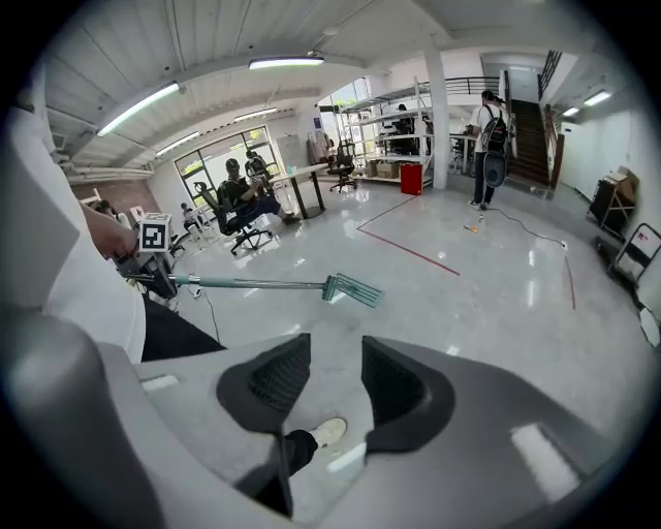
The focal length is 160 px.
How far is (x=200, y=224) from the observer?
2870 mm

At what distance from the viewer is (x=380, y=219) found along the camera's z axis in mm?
1828

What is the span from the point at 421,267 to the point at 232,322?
156.2 centimetres

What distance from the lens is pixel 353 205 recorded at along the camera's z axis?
7.691 ft

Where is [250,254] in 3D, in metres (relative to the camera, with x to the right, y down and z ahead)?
(-1.068, -0.126, 1.850)

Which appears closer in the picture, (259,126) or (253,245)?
(253,245)

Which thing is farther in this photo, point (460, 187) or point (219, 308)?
point (460, 187)

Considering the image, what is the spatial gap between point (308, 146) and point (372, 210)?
4740 millimetres

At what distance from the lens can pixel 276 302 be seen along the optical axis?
1.17 metres

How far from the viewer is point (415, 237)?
55.89 inches

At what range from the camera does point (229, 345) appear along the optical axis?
3.030 ft

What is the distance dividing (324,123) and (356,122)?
3.69 meters

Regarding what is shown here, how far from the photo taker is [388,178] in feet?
8.65

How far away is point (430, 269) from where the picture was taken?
1088 mm

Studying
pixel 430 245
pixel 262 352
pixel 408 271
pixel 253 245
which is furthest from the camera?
pixel 253 245

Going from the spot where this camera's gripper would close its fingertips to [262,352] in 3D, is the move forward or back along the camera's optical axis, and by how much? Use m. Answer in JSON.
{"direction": "back", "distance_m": 0.031}

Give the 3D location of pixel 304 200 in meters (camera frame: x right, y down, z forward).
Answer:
(-0.599, -1.282, 2.973)

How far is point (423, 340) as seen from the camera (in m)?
0.73

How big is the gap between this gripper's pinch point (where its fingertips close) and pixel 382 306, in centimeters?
93.1

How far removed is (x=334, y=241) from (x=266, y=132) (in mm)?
5409

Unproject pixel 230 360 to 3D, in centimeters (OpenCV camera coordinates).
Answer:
(-5.3, 4.9, 6.4)

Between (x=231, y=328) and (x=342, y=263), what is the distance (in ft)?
3.45

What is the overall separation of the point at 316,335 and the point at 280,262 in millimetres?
920

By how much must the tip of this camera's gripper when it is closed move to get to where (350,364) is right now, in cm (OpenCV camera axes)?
(9.5, 46.9, 62.5)

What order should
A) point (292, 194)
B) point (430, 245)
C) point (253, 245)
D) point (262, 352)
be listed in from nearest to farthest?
point (262, 352) → point (430, 245) → point (253, 245) → point (292, 194)

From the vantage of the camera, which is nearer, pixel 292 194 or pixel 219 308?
pixel 219 308

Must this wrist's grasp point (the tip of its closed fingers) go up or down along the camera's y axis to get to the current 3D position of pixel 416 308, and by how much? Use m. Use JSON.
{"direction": "down", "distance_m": 0.220}
